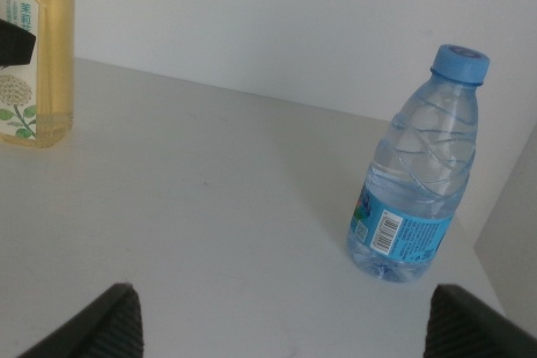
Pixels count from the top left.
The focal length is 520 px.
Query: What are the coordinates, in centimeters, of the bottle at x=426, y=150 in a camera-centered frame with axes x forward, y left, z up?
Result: [34.1, -10.8, 1.8]
